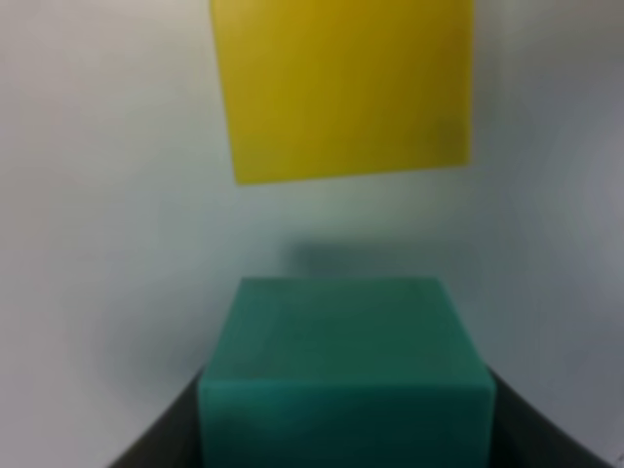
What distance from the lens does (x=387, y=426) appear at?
10.0 cm

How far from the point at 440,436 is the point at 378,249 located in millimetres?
69

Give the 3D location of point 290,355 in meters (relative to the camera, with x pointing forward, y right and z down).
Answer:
(0.107, -0.004, 0.022)

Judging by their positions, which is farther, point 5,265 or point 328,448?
point 5,265

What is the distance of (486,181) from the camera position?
16.1 centimetres

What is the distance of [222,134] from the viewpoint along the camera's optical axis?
0.152m

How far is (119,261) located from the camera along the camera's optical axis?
164 millimetres

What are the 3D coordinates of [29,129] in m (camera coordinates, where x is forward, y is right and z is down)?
(0.150, -0.071, -0.026)

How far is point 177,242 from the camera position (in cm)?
16.1

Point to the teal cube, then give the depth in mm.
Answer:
(341,374), 100 mm

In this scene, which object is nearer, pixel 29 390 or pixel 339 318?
pixel 339 318

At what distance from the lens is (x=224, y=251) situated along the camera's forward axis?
0.161 meters

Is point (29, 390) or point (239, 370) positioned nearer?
point (239, 370)

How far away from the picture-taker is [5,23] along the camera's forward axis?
142 mm

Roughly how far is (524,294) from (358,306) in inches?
2.62

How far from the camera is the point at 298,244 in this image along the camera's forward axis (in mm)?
161

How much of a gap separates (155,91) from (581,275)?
12.5 centimetres
